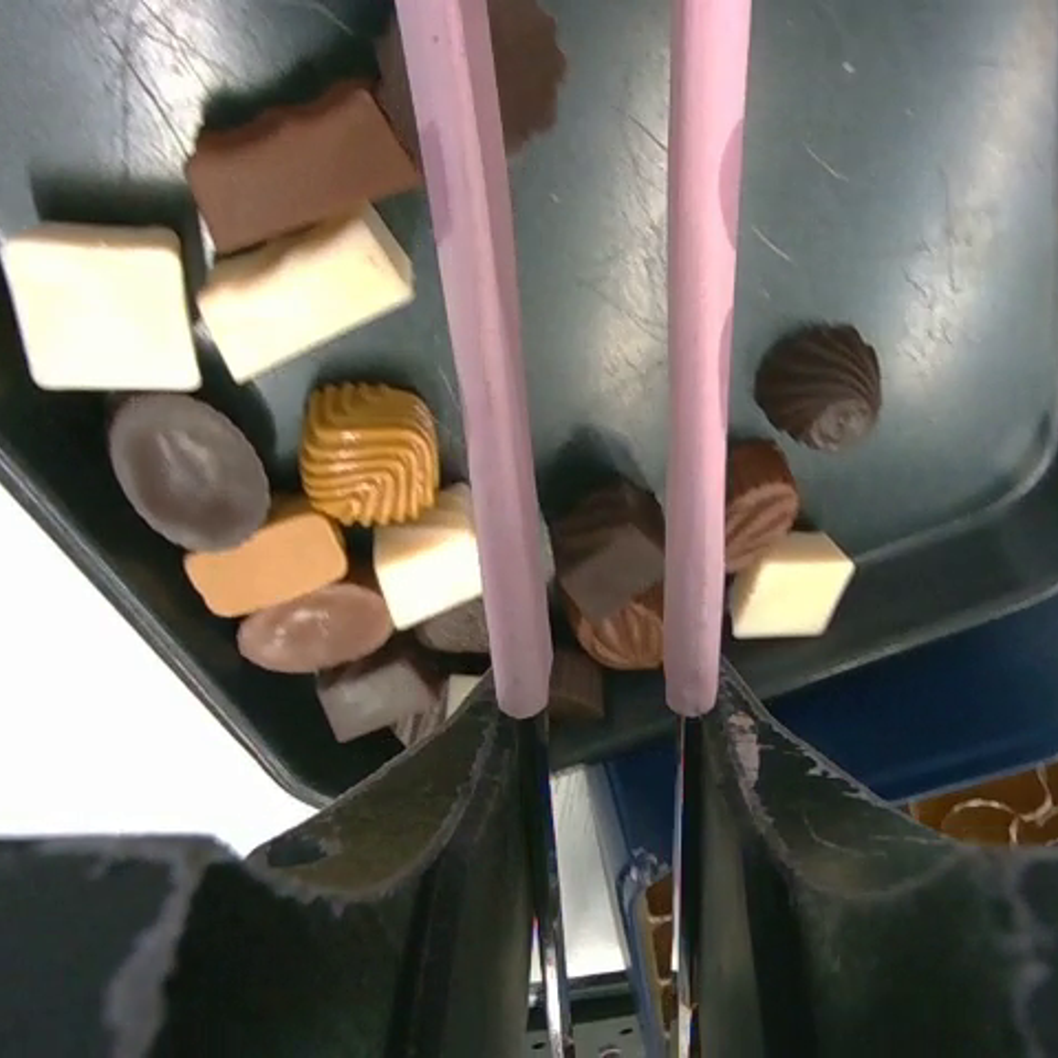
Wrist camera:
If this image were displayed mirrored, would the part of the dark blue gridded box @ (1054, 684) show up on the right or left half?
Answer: left
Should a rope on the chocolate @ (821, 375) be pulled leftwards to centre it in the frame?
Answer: yes
